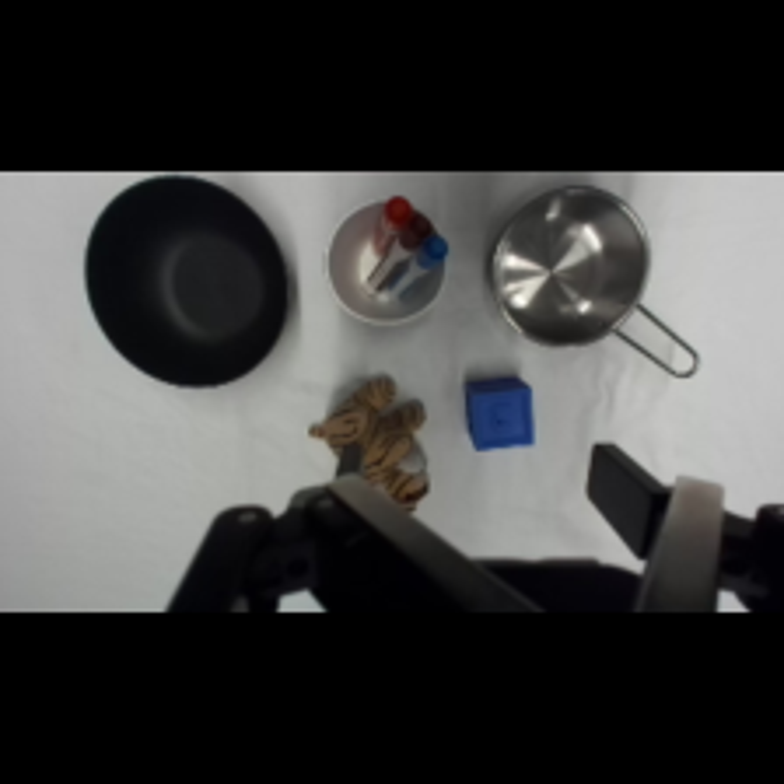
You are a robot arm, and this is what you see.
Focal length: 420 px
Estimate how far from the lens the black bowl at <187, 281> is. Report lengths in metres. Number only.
0.431
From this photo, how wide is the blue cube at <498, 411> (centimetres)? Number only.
5.5
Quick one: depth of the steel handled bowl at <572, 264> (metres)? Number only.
0.414
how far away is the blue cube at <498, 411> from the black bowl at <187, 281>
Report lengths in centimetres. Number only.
33.7
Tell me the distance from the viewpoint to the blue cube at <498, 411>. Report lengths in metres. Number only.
0.398
